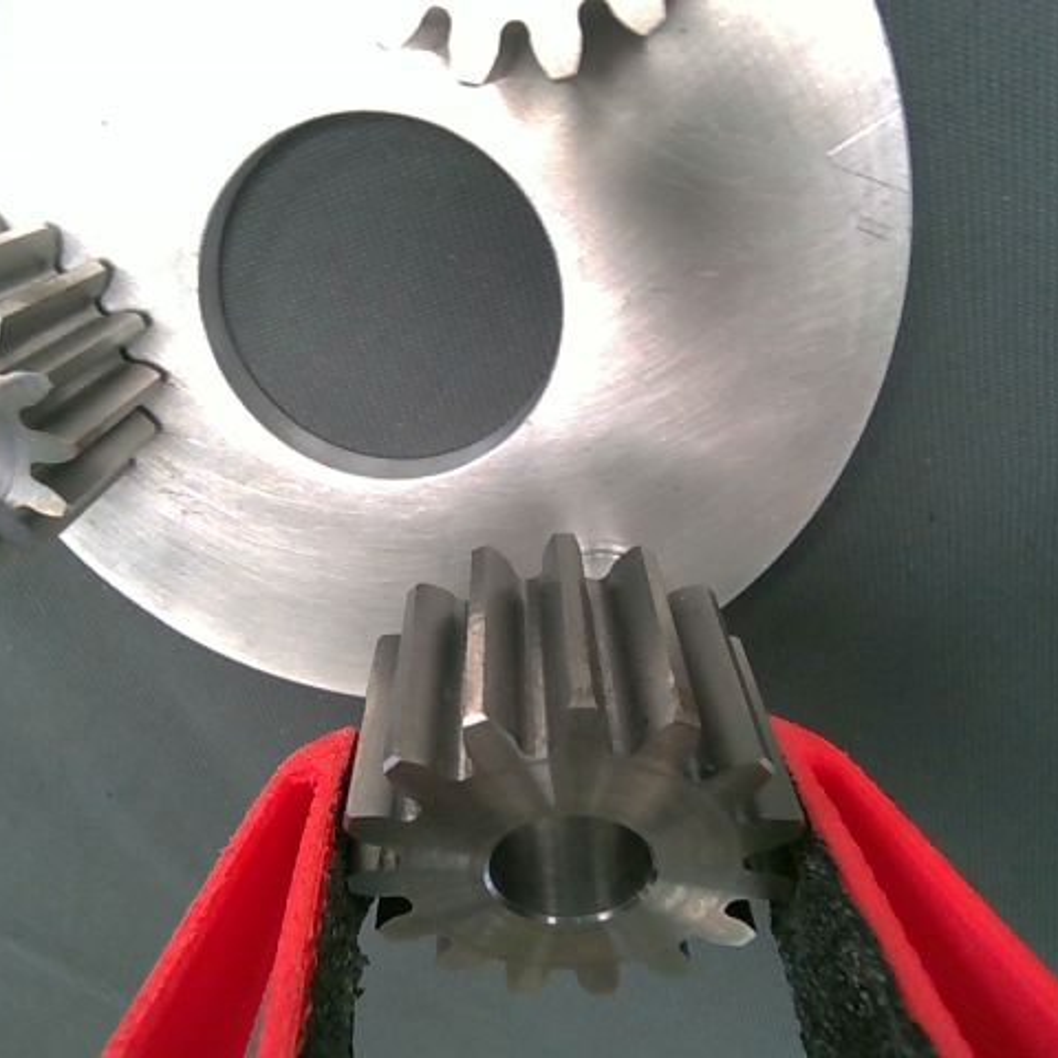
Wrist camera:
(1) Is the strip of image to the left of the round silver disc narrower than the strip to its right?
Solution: no
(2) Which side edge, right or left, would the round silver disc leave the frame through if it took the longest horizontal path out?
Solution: left
